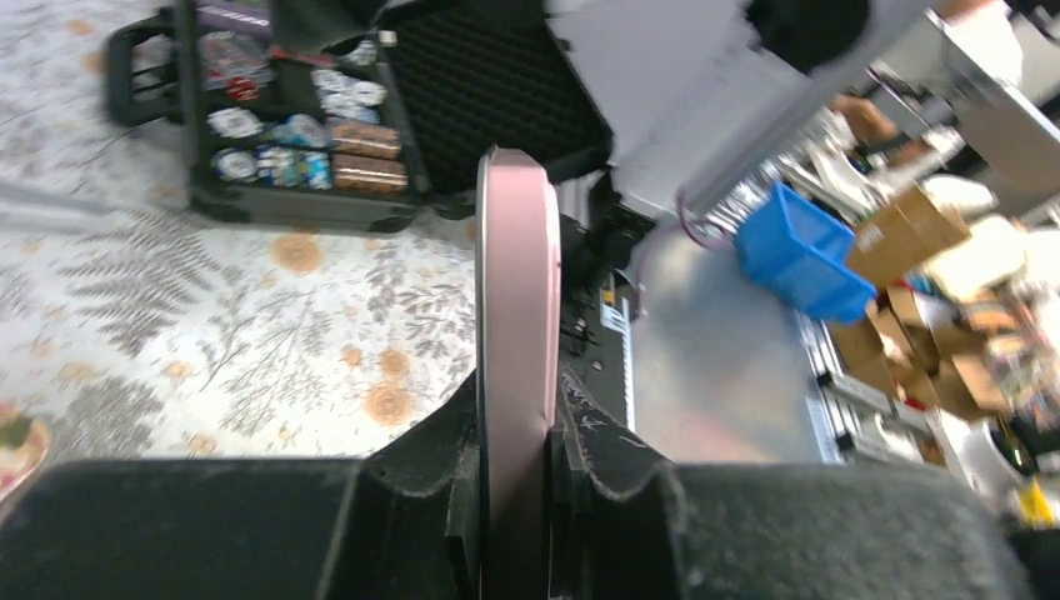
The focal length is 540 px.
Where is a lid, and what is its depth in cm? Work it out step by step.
Pixel: (515, 274)
Endpoints: (475, 373), (556, 373)
Apparent span = 556 - 475 = 81 px
Real span ~ 1.4 cm
Distance from the camera = focal length * real span / apparent span = 540 * 1.4 / 81 = 9.3 cm
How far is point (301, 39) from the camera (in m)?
0.28
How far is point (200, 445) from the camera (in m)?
0.38
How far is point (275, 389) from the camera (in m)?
0.43
